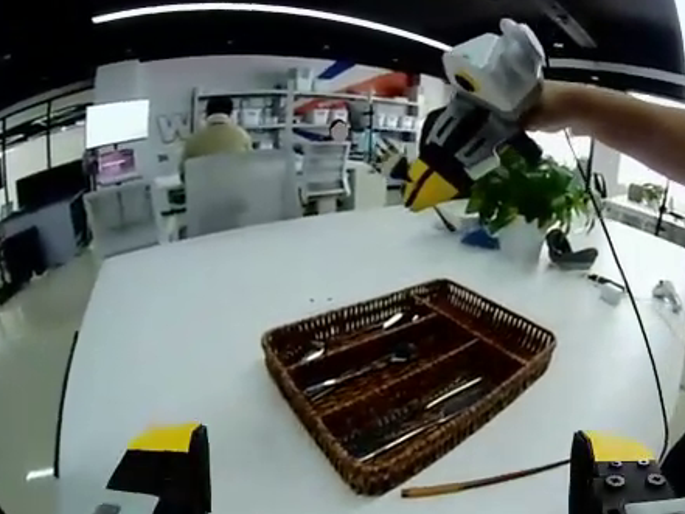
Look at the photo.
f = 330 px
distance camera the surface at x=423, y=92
5140 mm
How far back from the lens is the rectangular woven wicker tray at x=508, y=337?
463 mm
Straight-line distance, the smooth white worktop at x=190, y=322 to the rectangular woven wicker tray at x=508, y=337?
550 mm
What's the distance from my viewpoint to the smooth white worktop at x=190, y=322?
545 mm
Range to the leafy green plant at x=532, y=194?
707 mm
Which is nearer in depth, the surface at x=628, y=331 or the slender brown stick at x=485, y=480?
the slender brown stick at x=485, y=480
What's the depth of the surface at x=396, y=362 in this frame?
432 mm
